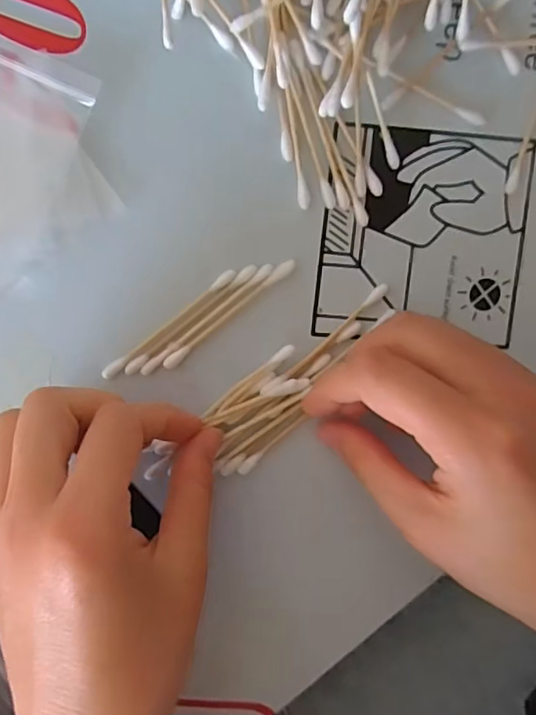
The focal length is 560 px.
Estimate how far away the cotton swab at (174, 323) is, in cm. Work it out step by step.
Edges: (103, 379), (237, 273)
Actual size ≈ 7.3 cm
Apparent size = √((237 - 103)² + (379 - 273)²) = 171 px
Depth = focal length · actual size / apparent size = 560 · 7.3 / 171 = 23.9 cm
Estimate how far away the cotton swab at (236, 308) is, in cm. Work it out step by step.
Edges: (163, 368), (294, 261)
Actual size ≈ 7.2 cm
Apparent size = √((294 - 163)² + (368 - 261)²) = 169 px
Depth = focal length · actual size / apparent size = 560 · 7.2 / 169 = 23.9 cm
